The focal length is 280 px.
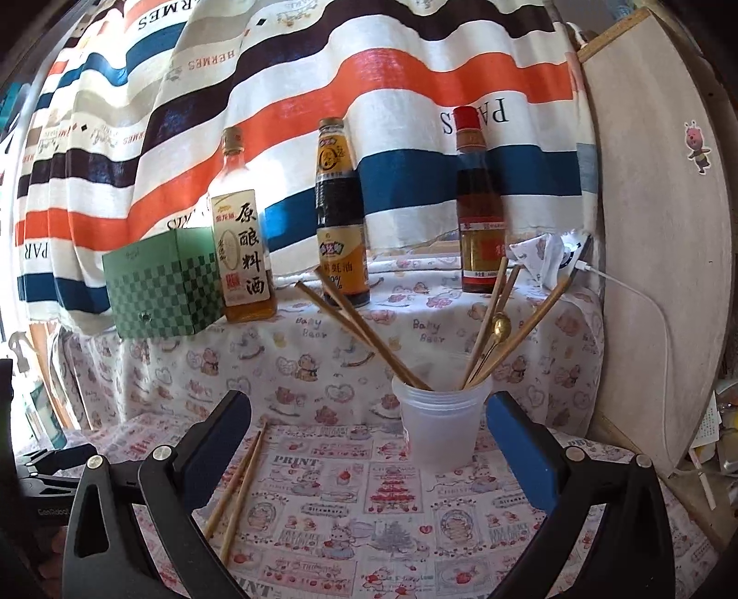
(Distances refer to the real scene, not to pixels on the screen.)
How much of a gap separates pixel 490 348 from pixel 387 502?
17.8 cm

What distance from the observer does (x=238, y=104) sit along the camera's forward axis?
0.953ft

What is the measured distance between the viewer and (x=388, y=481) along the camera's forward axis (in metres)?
0.24

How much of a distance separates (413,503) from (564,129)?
474mm

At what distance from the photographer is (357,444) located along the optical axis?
30.5cm

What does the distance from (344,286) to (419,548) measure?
283mm

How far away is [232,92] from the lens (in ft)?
0.93

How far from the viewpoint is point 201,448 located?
0.07 metres

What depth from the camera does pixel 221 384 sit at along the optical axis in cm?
32.6

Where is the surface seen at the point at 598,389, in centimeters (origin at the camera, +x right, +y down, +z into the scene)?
(31.5, 10.8, 28.4)

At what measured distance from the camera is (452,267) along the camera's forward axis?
417 millimetres

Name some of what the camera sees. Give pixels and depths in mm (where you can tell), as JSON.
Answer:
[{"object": "board", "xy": [655, 231]}, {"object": "gold spoon", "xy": [501, 325], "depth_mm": 249}, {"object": "cup", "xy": [441, 424], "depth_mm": 226}, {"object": "red-capped bottle", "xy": [480, 203], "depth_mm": 312}]

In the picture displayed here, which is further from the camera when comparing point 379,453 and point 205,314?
point 205,314

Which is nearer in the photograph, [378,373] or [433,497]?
[433,497]

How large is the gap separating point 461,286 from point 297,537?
345 mm

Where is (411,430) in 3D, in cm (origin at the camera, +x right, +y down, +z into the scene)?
(4.0, 11.2, 24.7)

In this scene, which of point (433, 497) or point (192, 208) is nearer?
point (433, 497)

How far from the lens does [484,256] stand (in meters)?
0.32
